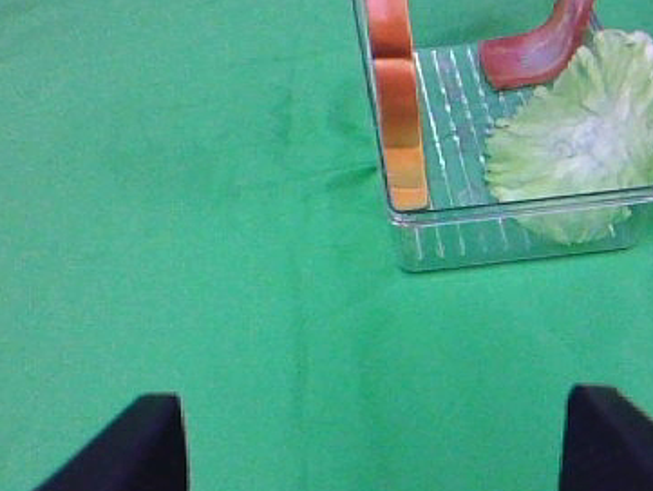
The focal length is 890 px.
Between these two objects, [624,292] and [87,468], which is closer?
[87,468]

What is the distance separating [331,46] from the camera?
556 mm

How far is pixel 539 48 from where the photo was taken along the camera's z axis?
21.00 inches

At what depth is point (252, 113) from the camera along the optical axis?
0.52 m

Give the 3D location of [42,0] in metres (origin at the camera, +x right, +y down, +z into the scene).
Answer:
(-0.188, -0.162, 0.601)

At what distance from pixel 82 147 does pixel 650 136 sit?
0.31 metres

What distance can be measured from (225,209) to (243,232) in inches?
0.79

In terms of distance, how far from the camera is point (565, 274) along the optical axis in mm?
434

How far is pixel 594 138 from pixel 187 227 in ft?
0.71

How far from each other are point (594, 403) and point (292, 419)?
0.970ft

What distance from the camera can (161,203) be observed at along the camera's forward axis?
0.48 m

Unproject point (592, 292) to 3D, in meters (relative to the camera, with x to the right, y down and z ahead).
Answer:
(0.128, 0.023, 0.426)

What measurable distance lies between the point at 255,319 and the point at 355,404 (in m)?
0.07

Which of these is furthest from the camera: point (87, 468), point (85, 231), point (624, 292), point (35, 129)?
point (35, 129)

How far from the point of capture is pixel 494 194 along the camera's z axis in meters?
0.46

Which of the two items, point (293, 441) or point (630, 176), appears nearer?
point (293, 441)

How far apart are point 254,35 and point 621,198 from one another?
0.27 m

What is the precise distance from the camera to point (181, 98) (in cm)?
53.2

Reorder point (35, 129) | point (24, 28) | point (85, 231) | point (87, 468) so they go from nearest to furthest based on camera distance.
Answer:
point (87, 468) < point (85, 231) < point (35, 129) < point (24, 28)

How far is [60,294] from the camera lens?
0.45m

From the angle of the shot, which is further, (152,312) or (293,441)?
(152,312)

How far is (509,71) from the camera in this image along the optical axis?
52.8 cm

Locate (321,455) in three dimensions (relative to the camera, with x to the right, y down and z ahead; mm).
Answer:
(-2, 89, 383)
